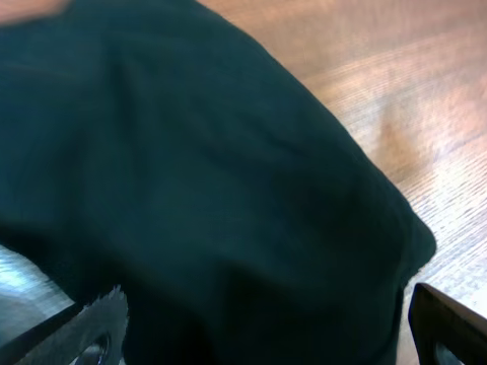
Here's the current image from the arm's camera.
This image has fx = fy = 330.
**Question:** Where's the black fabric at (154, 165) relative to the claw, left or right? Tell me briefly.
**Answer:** left

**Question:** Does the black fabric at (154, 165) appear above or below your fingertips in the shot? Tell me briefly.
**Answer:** In the shot, the black fabric at (154, 165) is above the fingertips.

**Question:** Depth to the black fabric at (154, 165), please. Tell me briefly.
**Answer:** It's about 20 cm away.

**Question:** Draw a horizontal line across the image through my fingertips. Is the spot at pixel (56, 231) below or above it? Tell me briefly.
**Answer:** In the image, the spot at pixel (56, 231) is above the fingertips.

